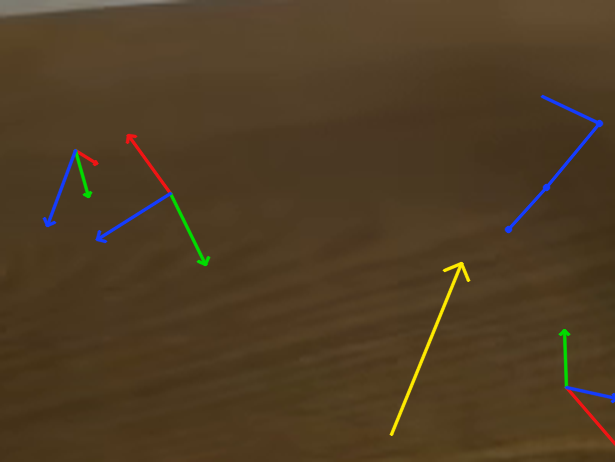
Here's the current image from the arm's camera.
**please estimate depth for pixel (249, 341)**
37.0 cm

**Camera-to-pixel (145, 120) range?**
49.8 cm

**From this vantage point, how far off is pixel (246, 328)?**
37.6 cm

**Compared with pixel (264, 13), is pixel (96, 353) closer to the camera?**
Yes

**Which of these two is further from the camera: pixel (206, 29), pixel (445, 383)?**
Pixel (206, 29)

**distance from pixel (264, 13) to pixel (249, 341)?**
28.9 cm

